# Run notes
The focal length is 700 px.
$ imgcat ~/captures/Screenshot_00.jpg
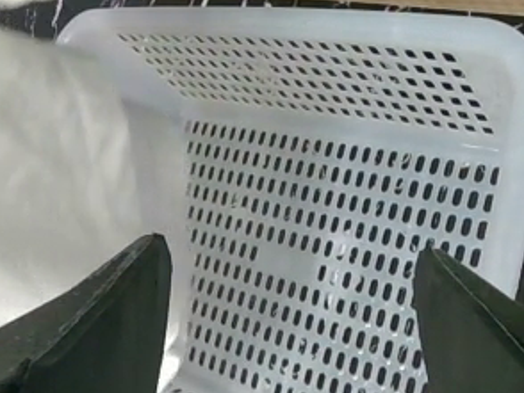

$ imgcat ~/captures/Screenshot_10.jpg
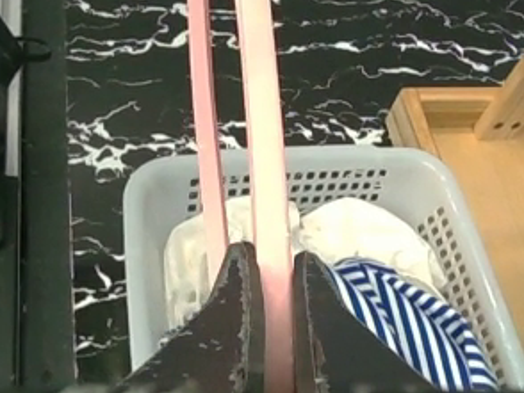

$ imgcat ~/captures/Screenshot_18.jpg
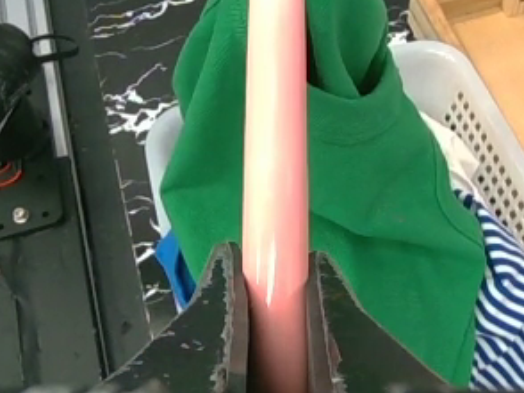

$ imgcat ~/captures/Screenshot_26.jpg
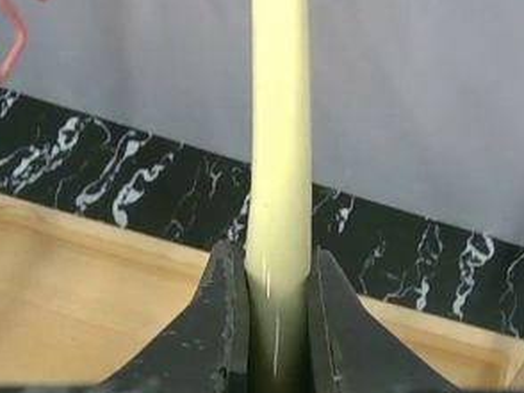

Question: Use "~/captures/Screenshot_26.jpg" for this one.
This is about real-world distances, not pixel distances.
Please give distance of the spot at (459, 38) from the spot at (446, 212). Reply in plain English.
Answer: They're about 231 mm apart.

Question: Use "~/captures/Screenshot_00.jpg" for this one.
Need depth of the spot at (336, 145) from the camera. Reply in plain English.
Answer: 456 mm.

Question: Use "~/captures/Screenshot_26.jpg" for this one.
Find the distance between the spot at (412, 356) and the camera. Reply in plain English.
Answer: The camera is 87 mm from the spot at (412, 356).

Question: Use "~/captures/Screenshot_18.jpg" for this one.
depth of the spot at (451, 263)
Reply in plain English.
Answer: That's 428 mm.

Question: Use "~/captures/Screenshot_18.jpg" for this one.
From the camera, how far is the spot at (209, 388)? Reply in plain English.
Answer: I'd say 77 mm.

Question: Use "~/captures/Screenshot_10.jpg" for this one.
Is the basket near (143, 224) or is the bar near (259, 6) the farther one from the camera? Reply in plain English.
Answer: the basket

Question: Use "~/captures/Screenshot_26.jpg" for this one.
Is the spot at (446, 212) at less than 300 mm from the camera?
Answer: no

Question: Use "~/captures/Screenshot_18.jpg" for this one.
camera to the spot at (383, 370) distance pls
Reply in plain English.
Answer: Its depth is about 82 mm.

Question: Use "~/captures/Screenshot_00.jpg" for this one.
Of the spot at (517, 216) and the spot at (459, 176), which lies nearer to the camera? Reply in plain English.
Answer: The spot at (517, 216) is closer to the camera.

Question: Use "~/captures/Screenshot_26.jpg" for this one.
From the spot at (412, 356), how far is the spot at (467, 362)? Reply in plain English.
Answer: approx 527 mm

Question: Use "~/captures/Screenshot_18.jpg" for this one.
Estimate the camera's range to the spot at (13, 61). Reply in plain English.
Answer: 555 mm, roughly.

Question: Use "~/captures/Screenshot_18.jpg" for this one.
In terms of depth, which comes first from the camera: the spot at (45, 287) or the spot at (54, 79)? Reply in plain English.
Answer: The spot at (45, 287) sits closer.

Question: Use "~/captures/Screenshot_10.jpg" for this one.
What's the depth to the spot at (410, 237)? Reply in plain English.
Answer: Close to 550 mm.

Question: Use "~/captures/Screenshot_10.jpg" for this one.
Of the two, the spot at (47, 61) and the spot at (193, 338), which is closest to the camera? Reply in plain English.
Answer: Should be the spot at (193, 338).

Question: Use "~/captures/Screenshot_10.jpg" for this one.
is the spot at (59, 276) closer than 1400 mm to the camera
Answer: yes

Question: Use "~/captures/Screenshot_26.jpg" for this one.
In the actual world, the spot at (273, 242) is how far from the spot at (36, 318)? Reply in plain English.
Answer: That's roughly 580 mm.

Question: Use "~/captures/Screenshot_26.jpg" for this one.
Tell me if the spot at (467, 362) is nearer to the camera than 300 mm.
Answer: no

